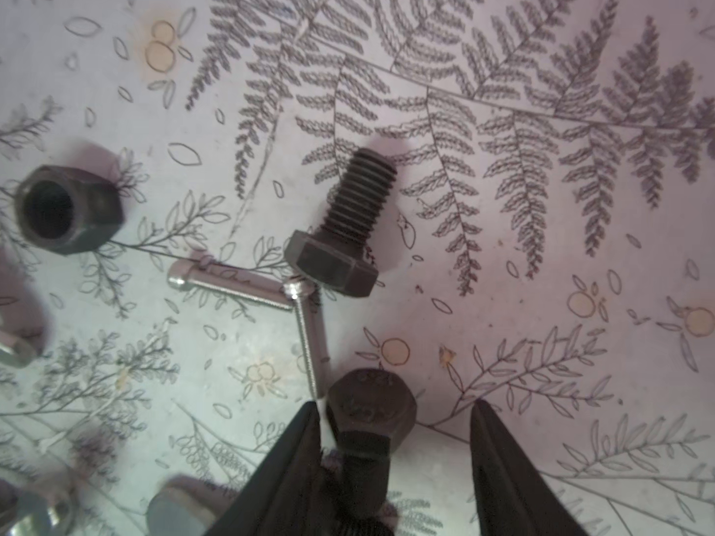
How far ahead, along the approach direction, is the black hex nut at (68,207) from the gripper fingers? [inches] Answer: 1.1 in.
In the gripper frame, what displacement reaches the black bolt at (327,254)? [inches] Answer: 0.7 in to the left, 1.9 in up, 0.2 in forward.
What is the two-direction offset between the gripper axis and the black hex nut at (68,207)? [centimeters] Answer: 9.8 cm to the left, 5.1 cm up.
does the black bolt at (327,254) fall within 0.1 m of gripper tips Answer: Yes.
